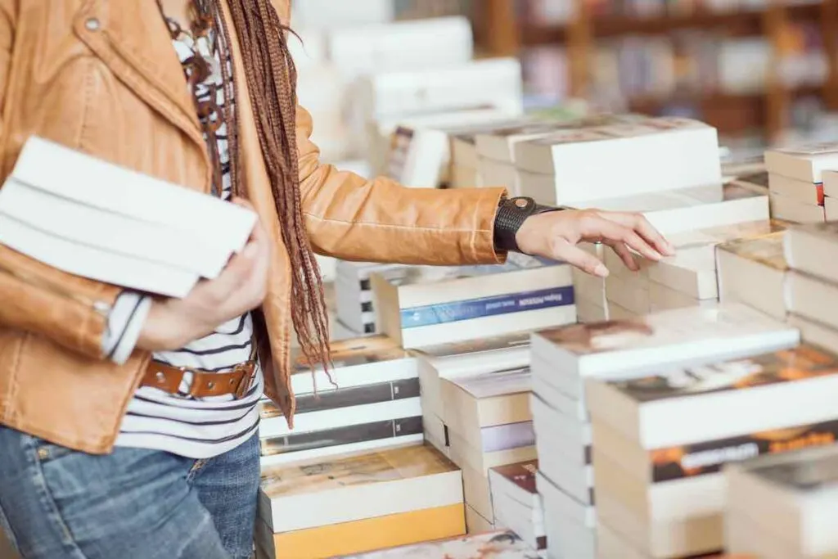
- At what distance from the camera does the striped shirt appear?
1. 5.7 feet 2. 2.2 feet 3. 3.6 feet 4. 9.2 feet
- 1
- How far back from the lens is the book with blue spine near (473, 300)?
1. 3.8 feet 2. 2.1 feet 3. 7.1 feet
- 3
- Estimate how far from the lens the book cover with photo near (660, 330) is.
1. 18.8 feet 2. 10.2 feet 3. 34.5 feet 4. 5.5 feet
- 4
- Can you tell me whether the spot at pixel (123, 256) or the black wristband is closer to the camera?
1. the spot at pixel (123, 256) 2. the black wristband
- 1
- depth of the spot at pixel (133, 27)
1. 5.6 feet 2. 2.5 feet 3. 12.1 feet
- 1
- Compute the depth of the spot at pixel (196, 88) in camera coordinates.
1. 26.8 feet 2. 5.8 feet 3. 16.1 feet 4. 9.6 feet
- 2
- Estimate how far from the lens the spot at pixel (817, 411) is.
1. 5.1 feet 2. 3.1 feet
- 1
